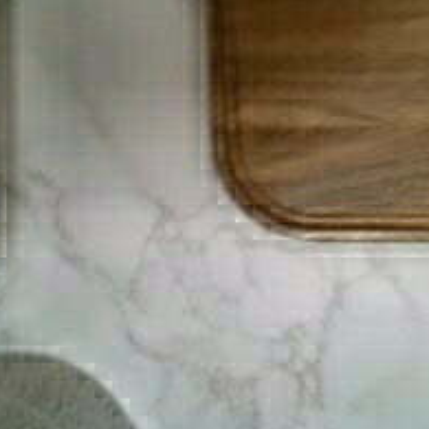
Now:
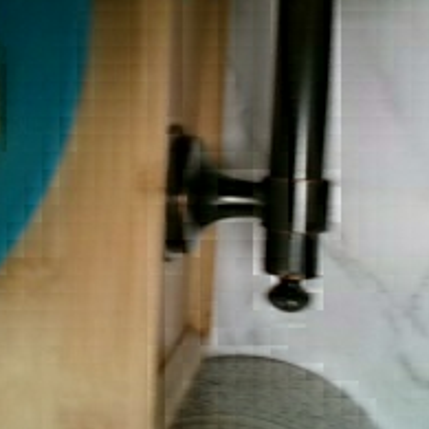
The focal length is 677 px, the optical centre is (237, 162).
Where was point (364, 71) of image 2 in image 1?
[71, 103]
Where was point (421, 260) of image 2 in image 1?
[134, 251]
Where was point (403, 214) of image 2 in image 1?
[116, 214]
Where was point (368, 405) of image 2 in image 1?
[103, 380]
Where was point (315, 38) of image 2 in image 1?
out of view
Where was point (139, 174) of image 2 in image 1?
out of view
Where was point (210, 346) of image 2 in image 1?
out of view
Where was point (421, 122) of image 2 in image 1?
[120, 138]
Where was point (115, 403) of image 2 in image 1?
out of view
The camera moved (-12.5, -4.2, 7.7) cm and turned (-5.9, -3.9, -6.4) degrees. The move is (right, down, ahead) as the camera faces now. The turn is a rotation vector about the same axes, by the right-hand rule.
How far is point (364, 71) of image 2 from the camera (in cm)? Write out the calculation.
Match in image 1: (71, 103)
Lens distortion: small
With the camera's turn undone = (71, 103) rotated by (5.9, 3.9, 6.4) degrees = (128, 18)
Shift in x = 128 - 364 = -236 px
Pixels from centre = 128 - 237 = -109 px
Depth = (focal length * move right - pixels from centre * move ahead) / shift = (677 * (-12.5) - (-109) * 7.7) / (-236) = (-8462.5 - (-839.3)) / (-236) = -7623.2 / (-236) = 32.3 cm
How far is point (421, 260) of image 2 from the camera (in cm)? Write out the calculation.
Match in image 1: (134, 251)
Lens distortion: small
With the camera's turn undone = (134, 251) rotated by (5.9, 3.9, 6.4) degrees = (176, 171)
Shift in x = 176 - 421 = -245 px
Pixels from centre = 176 - 237 = -61 px
Depth = (focal length * move right - pixels from centre * move ahead) / shift = (677 * (-12.5) - (-61) * 7.7) / (-245) = (-8462.5 - (-469.7)) / (-245) = -7992.8 / (-245) = 32.6 cm
